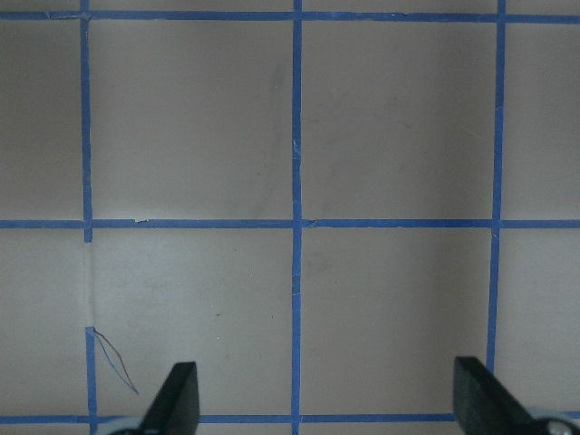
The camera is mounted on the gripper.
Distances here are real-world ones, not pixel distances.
- spatial distance the point at (446, 52) to the point at (108, 61): 388 millimetres
- estimated 3D distance, the point at (509, 265) to the point at (132, 207): 454 millimetres
- depth reading for the point at (108, 61): 480 millimetres
- sensor-to-point at (446, 52) distance: 487 millimetres
